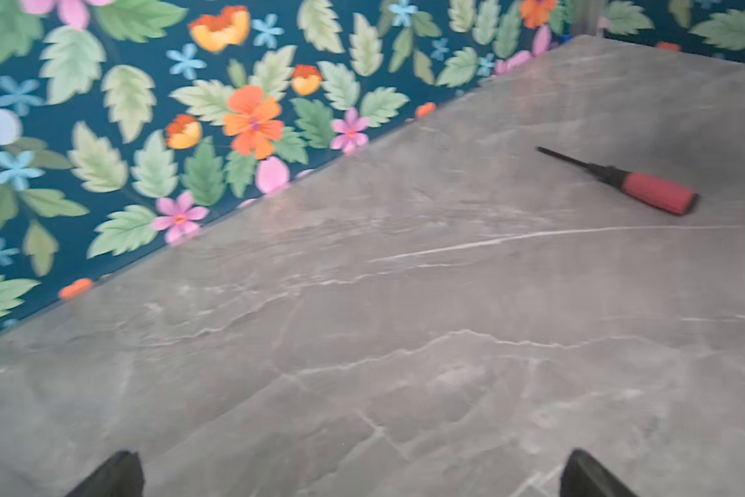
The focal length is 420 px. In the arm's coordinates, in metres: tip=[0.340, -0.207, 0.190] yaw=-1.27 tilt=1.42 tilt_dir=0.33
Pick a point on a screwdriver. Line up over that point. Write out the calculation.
Screwdriver: at (631, 185)
Spot straight below the gripper: below the picture
Error right in the picture: about 0.245 m
Error up in the picture: about 0.299 m
Picture right, in the arm's axes = (cos(yaw), sin(yaw)) = (cos(-1.27), sin(-1.27)) = (0.296, -0.955)
Picture up, in the arm's axes = (-sin(yaw), cos(yaw)) = (0.955, 0.296)
Move = error right * picture right + error up * picture up = 0.245 * (0.296, -0.955) + 0.299 * (0.955, 0.296) = (0.358, -0.145) m
Target = tip + move = (0.340, -0.207) + (0.358, -0.145) = (0.698, -0.352) m
Distance to move = sqrt(0.358^2 + (-0.145)^2) = 0.386 m
Lined up to begin with (within 0.02 m)? 0.386 >= 0.02, so no
